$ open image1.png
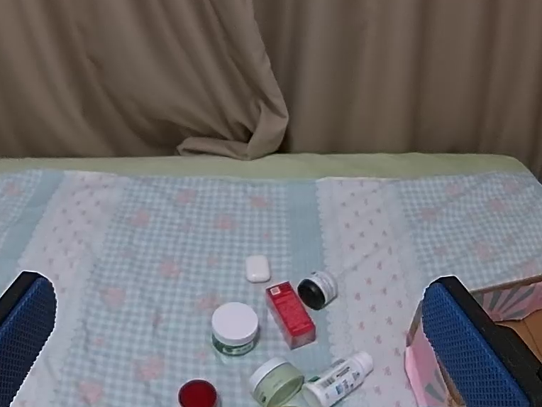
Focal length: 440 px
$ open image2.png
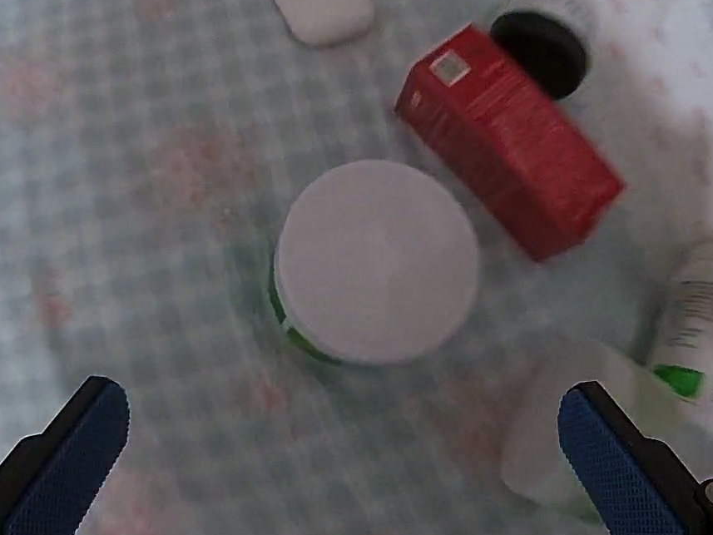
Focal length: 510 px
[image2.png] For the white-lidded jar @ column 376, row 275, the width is 7.2 cm.
